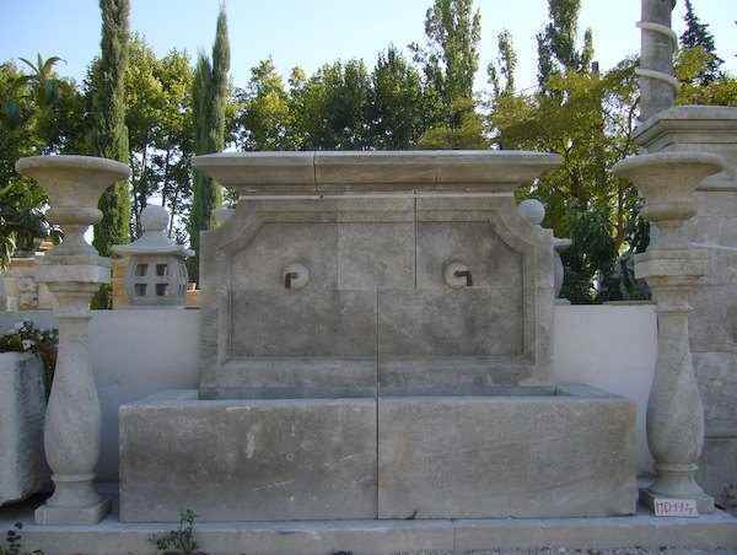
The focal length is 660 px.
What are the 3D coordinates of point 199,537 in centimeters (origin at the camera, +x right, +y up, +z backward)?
(-85, -131, -332)

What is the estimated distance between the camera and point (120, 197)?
66.3 ft

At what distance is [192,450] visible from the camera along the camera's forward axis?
3381 millimetres

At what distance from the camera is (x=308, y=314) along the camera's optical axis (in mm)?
4039

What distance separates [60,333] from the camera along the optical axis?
355cm

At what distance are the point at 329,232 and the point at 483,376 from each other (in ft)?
4.21

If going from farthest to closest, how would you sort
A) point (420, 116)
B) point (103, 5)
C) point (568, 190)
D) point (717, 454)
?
point (420, 116) > point (103, 5) > point (568, 190) > point (717, 454)

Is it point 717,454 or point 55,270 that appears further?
point 717,454

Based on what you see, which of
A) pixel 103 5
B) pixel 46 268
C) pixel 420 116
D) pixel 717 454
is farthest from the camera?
pixel 420 116

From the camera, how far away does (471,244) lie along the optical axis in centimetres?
405

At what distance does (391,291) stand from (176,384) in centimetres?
156

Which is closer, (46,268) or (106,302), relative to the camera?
(46,268)

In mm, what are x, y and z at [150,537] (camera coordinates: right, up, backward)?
(-1099, -1309, -3316)

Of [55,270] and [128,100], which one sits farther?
[128,100]

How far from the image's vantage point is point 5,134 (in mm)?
18719

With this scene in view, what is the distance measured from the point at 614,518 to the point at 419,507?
3.40 feet

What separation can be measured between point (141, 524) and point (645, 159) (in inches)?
129

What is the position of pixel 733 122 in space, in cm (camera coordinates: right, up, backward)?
(253, 108, -456)

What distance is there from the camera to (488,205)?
13.1 ft

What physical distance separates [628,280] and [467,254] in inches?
115

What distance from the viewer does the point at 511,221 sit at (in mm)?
4008

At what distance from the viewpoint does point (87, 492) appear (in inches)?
139

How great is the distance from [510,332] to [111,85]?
20914 millimetres
